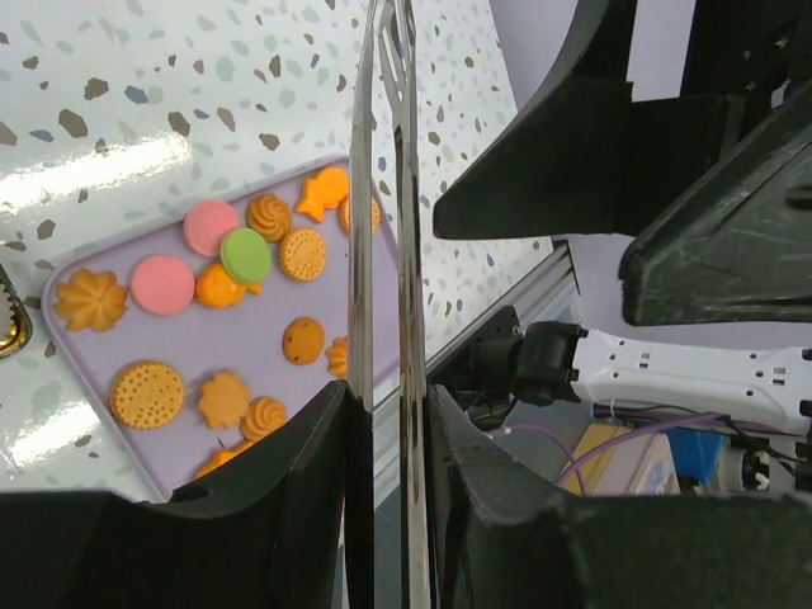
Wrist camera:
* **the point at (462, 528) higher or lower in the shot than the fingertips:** Lower
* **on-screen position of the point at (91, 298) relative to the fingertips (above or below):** Above
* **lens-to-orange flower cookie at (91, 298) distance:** 32 cm
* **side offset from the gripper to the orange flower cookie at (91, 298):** Left by 20 cm
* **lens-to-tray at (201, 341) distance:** 38 cm
